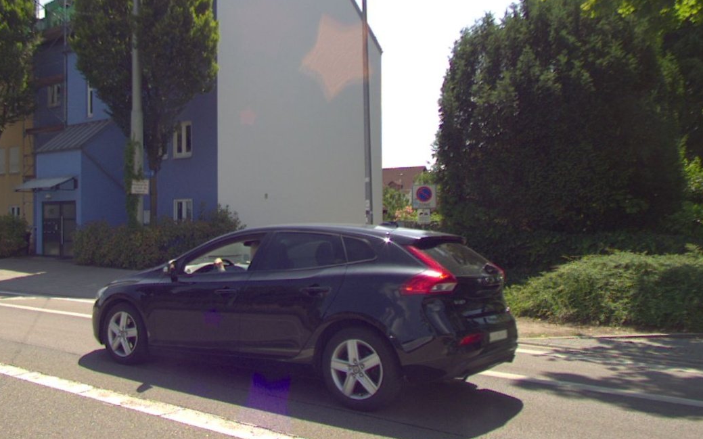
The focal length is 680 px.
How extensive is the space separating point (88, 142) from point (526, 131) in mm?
15259

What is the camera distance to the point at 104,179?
23.5m

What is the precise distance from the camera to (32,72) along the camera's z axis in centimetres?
2614

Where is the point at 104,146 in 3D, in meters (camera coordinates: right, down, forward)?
(-9.03, -2.60, 23.59)

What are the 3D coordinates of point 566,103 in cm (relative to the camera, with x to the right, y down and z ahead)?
(420, -228, 1457)

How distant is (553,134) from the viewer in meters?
15.1

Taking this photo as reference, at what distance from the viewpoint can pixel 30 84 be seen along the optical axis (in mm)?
24951

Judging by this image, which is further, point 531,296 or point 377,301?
point 377,301

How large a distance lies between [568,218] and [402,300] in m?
11.9

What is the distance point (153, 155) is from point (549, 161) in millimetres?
11869

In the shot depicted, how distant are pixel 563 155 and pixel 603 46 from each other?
99.3 inches

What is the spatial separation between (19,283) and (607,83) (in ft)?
48.2

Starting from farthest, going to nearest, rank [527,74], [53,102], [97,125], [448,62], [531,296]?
[53,102], [97,125], [448,62], [527,74], [531,296]

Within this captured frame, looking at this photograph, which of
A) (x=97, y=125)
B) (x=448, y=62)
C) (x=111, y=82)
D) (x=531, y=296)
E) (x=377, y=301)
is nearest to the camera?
(x=531, y=296)

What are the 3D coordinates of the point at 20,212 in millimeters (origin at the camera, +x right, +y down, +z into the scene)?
(-15081, -269, 28822)

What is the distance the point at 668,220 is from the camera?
15243 millimetres

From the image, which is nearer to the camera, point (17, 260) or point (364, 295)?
point (364, 295)

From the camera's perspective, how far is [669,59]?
55.4 ft

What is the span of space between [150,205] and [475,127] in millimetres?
10922

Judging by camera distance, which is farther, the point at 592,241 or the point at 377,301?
the point at 592,241

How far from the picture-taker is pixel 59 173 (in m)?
23.2

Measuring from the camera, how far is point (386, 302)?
5027 mm

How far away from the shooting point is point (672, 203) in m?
16.0
